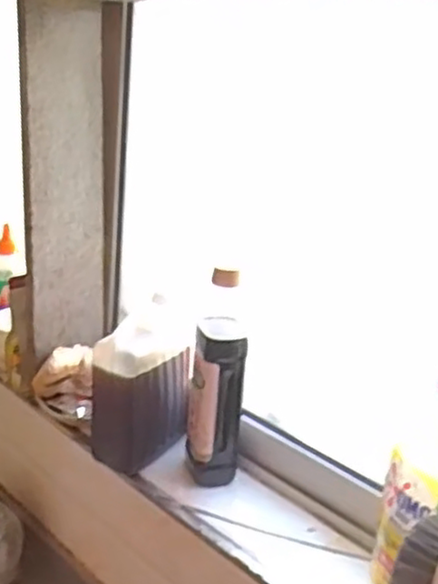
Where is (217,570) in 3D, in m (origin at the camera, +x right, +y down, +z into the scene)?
(-0.002, 0.287, 0.740)

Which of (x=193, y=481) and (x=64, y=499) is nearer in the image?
(x=193, y=481)

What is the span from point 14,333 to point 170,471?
0.963 ft

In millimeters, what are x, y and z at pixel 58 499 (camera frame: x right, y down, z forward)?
(-210, 268, 922)

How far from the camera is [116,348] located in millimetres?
736

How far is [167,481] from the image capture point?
77.5 cm

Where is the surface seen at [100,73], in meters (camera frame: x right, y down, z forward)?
(-0.146, -0.268, 0.819)

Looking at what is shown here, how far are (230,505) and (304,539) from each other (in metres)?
0.082

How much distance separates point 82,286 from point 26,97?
26.0 cm

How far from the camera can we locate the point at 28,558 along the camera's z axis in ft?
2.977

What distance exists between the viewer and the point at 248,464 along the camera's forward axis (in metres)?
0.786

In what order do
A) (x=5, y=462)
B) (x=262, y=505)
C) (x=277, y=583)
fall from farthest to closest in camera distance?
(x=5, y=462) → (x=262, y=505) → (x=277, y=583)

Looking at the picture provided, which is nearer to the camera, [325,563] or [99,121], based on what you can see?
[325,563]

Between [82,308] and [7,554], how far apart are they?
1.000 feet

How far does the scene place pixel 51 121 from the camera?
0.792 m

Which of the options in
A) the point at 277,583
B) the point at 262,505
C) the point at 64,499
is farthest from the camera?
the point at 64,499

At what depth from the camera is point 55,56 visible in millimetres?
784

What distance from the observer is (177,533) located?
78.9cm

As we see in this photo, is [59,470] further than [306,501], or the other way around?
[59,470]

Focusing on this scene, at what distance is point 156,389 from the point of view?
0.767 meters

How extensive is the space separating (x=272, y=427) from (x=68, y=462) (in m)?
0.315

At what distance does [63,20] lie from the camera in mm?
773

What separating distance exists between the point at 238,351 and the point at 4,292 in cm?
47.2
